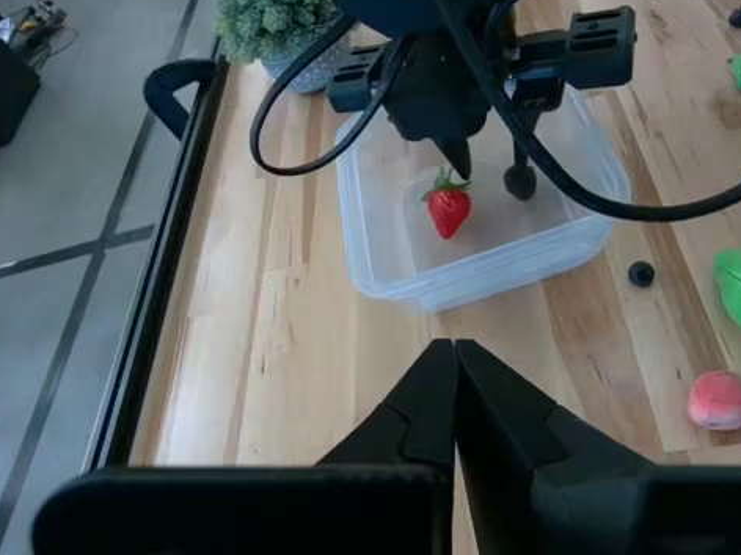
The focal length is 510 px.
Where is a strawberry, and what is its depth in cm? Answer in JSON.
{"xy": [448, 199], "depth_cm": 36.0}
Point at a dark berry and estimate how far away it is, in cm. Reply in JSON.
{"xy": [642, 272], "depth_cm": 30.9}
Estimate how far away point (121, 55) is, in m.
3.155
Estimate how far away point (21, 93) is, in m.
3.127
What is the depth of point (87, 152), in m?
2.653
